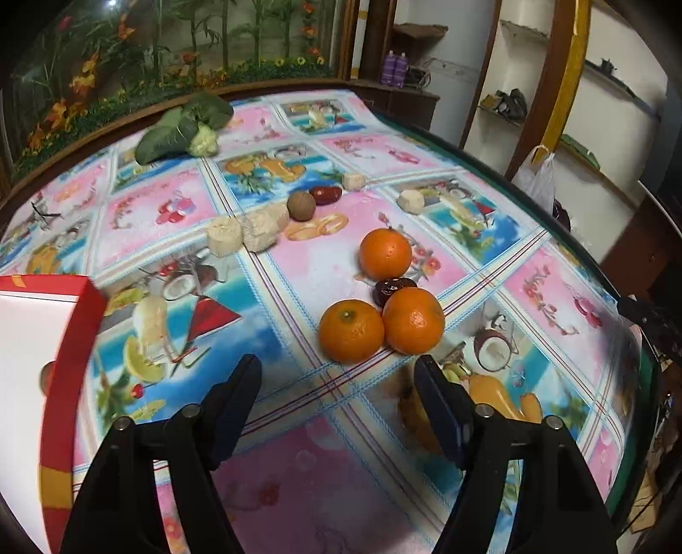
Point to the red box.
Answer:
(64,362)

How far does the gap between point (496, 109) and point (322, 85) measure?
31.26 inches

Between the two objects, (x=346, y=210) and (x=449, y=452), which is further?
(x=346, y=210)

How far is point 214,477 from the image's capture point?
0.269 feet

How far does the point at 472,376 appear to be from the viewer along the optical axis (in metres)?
0.125

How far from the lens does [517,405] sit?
0.113 metres

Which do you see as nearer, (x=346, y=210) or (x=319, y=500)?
(x=319, y=500)

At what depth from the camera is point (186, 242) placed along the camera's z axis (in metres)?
0.167

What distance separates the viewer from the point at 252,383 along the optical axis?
0.095 meters

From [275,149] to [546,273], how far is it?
1.066 ft

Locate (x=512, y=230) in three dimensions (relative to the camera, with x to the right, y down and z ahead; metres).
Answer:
(0.183, -0.061, 0.227)

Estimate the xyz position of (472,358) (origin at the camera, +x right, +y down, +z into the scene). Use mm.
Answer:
(76, 40, 132)

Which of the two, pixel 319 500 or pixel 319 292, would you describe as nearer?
pixel 319 500

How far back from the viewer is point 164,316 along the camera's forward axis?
0.128 m

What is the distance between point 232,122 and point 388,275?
35.3cm

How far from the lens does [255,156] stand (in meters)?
0.266

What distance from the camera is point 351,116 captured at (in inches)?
15.43

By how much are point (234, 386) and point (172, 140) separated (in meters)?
0.308

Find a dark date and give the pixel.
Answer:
[392,288]
